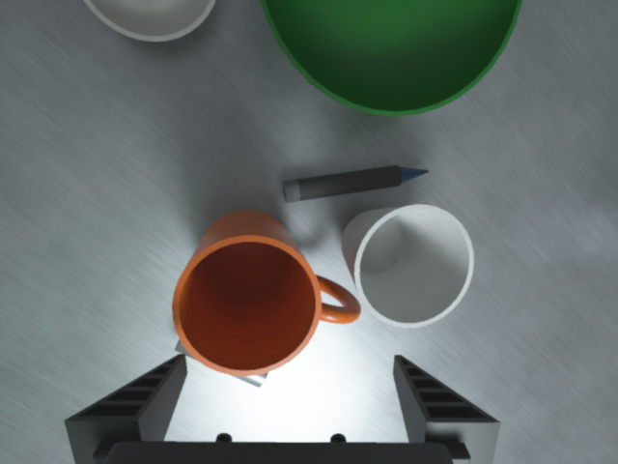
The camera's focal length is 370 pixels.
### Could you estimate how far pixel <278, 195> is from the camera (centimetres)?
~27.9cm

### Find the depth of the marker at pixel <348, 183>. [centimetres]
~27.0cm

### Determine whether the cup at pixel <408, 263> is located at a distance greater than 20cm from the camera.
yes

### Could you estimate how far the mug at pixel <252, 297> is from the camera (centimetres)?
~28.5cm

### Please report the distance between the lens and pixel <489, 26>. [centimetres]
~24.8cm

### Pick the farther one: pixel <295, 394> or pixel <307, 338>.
pixel <295, 394>

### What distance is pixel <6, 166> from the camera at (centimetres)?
~24.5cm

